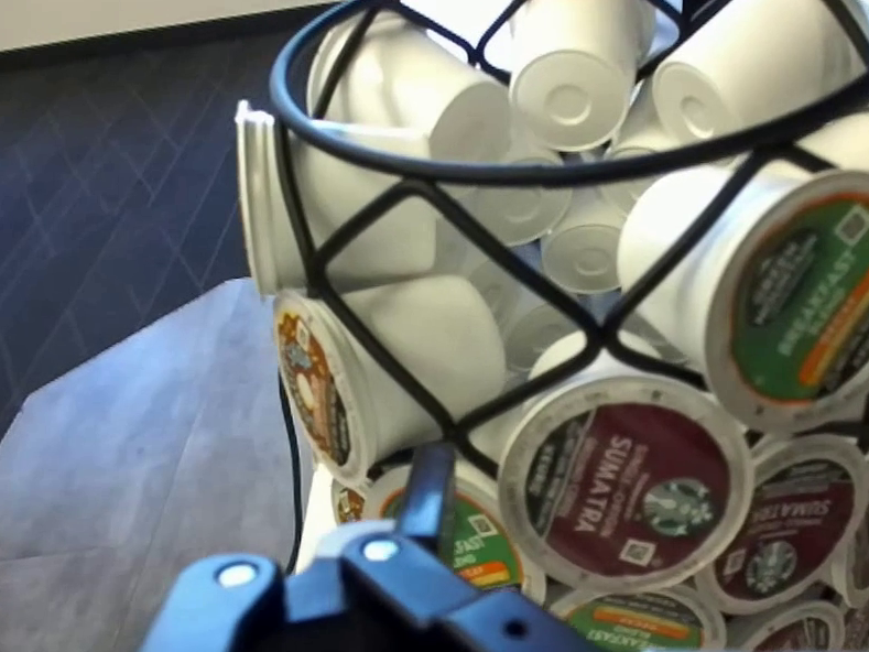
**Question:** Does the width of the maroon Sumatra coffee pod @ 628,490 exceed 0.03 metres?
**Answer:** yes

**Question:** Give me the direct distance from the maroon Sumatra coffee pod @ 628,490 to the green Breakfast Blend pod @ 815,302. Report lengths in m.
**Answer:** about 0.051 metres

